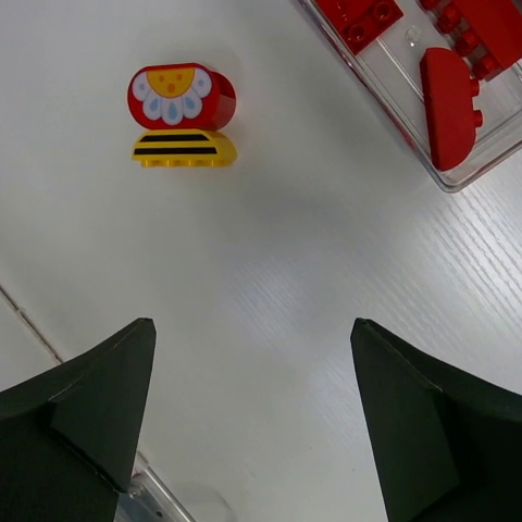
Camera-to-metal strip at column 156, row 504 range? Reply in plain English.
The depth is 38.3 cm.
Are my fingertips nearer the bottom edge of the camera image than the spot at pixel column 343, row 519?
No.
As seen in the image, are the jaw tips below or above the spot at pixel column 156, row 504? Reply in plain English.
The jaw tips appear above the spot at pixel column 156, row 504 in the image.
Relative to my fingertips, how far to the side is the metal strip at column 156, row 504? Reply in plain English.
9.1 cm left, approximately.
